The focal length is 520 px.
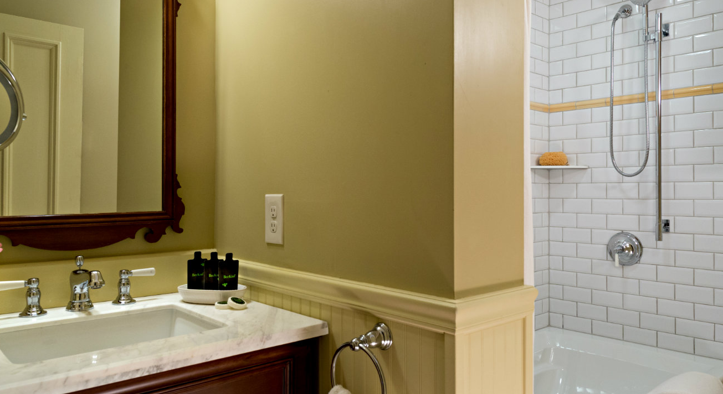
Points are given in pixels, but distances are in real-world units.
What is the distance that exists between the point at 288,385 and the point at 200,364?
0.25 meters

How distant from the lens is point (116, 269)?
1512 mm

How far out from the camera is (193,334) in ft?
3.71

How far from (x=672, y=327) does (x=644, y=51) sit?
133 centimetres

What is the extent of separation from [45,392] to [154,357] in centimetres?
19

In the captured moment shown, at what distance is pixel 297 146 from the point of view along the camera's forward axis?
137 centimetres

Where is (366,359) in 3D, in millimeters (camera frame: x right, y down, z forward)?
(11, 374, 1186)

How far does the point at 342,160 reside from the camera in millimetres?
1238

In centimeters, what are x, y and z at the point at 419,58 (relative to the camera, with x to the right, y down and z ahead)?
(12, -28, 106)

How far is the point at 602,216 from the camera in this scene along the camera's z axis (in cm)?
270

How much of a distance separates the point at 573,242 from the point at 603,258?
0.18 meters

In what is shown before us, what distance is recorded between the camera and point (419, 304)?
103 cm

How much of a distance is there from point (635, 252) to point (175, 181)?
2164 mm

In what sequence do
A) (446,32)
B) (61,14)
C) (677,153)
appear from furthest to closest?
(677,153) > (61,14) > (446,32)

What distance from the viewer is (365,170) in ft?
3.86

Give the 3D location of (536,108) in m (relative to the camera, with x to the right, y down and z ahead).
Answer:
(0.96, -0.49, 2.84)

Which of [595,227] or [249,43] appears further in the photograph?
[595,227]

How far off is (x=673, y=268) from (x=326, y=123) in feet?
6.52

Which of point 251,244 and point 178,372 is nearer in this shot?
point 178,372

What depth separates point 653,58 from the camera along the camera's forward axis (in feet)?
8.23

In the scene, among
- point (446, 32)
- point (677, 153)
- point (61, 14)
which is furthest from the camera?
point (677, 153)

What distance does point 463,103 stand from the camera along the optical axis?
3.34 ft

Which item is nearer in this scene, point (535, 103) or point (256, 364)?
point (256, 364)
